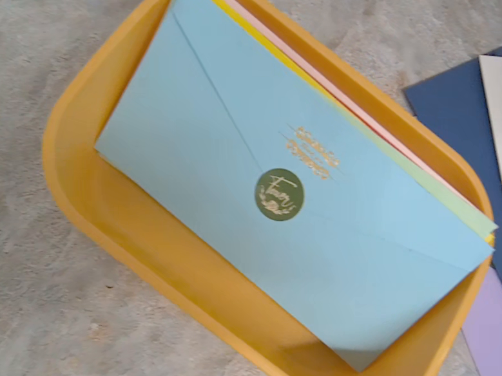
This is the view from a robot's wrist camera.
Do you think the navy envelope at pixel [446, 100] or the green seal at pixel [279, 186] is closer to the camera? The green seal.
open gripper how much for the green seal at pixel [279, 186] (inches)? About 1.1 in.
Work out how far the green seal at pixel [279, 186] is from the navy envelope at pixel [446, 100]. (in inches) About 6.8 in.
